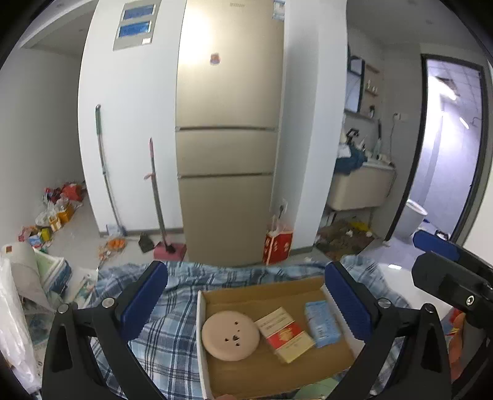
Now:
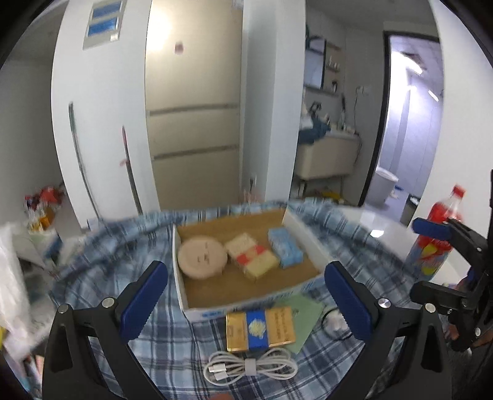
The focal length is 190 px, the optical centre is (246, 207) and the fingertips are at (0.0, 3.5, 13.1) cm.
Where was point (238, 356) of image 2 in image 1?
out of view
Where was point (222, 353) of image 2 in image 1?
out of view
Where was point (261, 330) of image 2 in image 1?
out of view
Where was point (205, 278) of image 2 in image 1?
[232, 360]
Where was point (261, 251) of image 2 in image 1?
[297, 332]
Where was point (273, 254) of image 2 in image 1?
[309, 334]
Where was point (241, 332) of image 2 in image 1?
out of view
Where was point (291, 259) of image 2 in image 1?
[327, 340]
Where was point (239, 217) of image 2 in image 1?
[274, 284]
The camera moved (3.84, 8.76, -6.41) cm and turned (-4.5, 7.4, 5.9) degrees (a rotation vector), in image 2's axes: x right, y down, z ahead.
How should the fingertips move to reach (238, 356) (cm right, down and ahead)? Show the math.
In image 1: out of view, so can't triangulate
Depth by eye ≈ 18.8 cm
Right of the camera ≈ -1.1 cm
Down from the camera ≈ 19.2 cm
Offset = (right, down, depth) - fingertips = (-1.1, 19.2, 18.8) - (0.0, 3.5, 13.1) = (-1.1, 15.7, 5.7) cm
Would closing now pinch that exact spot? no
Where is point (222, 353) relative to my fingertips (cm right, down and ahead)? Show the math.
In image 1: out of view, so can't triangulate
Depth by eye ≈ 18.8 cm
Right of the camera ≈ -3.0 cm
Down from the camera ≈ 18.7 cm
Offset = (right, down, depth) - fingertips = (-3.0, 18.7, 18.8) - (0.0, 3.5, 13.1) = (-3.0, 15.2, 5.7) cm
Would closing now pinch that exact spot? no
